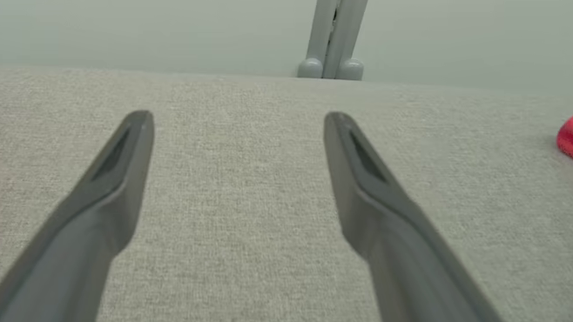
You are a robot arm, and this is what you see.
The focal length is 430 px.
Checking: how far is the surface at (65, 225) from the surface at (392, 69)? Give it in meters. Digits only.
0.705
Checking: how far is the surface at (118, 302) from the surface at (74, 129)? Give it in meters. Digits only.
0.135
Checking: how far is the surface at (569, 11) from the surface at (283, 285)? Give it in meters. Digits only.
0.731
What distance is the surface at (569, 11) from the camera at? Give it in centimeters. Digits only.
70.4
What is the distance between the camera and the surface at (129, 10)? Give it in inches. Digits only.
22.4
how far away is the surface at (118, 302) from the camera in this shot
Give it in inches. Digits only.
7.5
